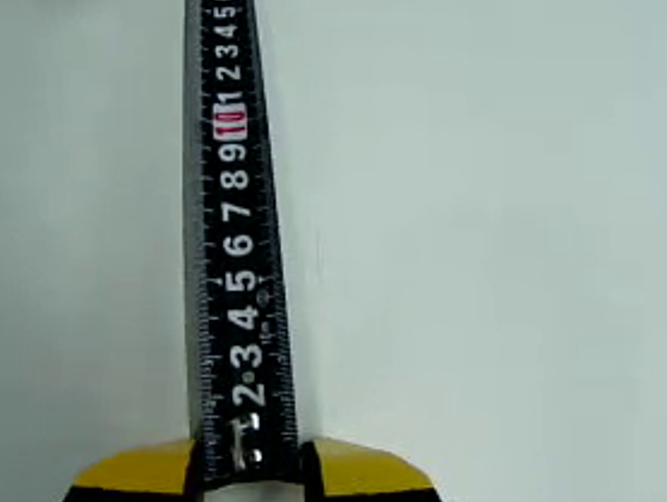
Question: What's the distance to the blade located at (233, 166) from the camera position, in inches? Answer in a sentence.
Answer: In this image, the depth of the blade located at (233, 166) is roughly 5.6 inches.

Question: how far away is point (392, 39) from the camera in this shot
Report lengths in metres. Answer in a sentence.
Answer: The range from the camera to point (392, 39) is 0.182 metres.

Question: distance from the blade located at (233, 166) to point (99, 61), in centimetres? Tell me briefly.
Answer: Straight-line distance, the blade located at (233, 166) to point (99, 61): 7.6 centimetres.

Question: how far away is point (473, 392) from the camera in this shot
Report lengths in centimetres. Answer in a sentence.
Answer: The depth of point (473, 392) is 14.2 centimetres.

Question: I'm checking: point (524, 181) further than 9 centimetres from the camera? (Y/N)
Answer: Y.

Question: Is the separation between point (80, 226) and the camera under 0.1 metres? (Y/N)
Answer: N.

